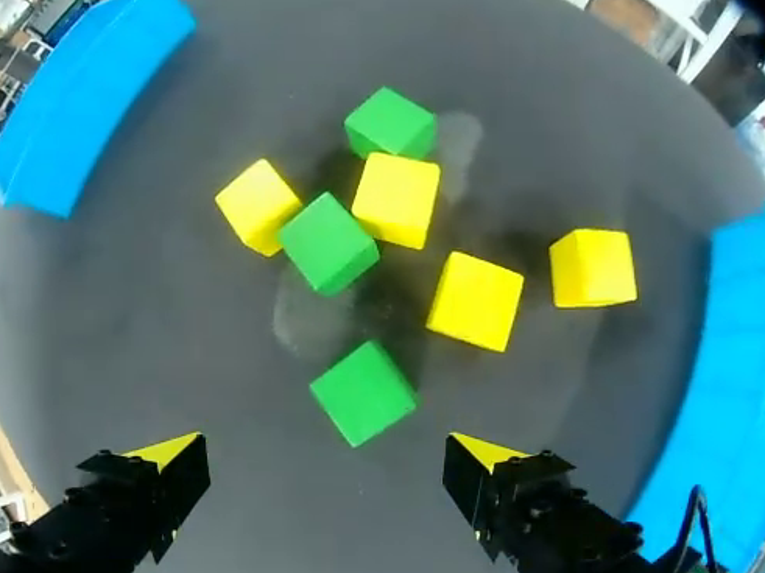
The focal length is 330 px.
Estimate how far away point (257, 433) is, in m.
0.157
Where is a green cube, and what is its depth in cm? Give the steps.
Location: (326, 243)
Endpoints: (298, 270), (357, 221)
Span in the image = √((357 - 298)² + (270 - 221)²) = 77 px
True span ≈ 2.9 cm
Distance = focal length × true span / span in the image = 330 × 2.9 / 77 = 12.4 cm
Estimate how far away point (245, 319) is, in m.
0.160
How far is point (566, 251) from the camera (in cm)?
11.4
